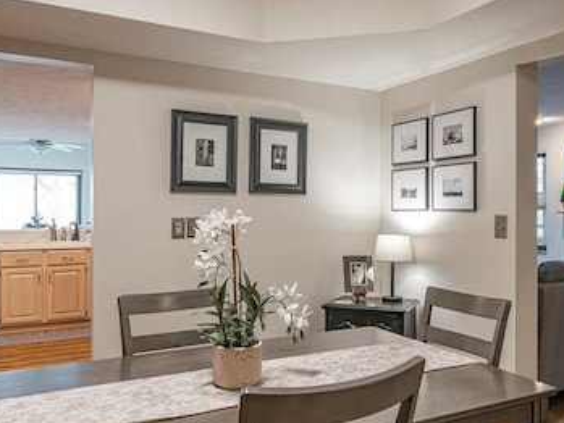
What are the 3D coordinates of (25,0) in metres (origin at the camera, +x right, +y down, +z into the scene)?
(-1.05, -0.86, 2.35)

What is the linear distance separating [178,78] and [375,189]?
157 centimetres

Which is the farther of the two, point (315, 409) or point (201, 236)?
point (201, 236)

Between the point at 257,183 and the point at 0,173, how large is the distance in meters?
7.37

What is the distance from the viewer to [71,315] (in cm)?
618

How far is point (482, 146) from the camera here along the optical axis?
10.3 feet

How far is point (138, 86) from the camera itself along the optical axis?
3198mm

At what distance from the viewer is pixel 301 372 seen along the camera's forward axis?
70.7 inches

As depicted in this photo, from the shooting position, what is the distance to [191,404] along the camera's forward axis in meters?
1.52

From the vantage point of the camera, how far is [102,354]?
10.1 feet

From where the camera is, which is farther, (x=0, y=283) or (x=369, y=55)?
(x=0, y=283)

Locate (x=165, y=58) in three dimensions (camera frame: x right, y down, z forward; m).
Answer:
(-0.66, -0.87, 3.22)

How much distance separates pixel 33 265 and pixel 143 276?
3315mm

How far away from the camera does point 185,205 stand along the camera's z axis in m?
3.32

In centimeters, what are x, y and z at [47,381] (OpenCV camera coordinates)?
(-71, 53, 176)

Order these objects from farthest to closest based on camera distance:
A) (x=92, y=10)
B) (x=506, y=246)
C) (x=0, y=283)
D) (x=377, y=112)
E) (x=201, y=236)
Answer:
(x=0, y=283)
(x=377, y=112)
(x=506, y=246)
(x=92, y=10)
(x=201, y=236)

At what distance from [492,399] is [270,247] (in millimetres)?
2173

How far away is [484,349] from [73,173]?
9178 mm

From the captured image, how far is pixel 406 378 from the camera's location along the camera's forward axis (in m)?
1.13

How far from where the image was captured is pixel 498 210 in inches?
119

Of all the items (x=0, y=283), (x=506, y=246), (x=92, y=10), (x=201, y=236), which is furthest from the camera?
(x=0, y=283)

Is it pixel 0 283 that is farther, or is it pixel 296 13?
pixel 0 283

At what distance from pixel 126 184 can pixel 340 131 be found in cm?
150
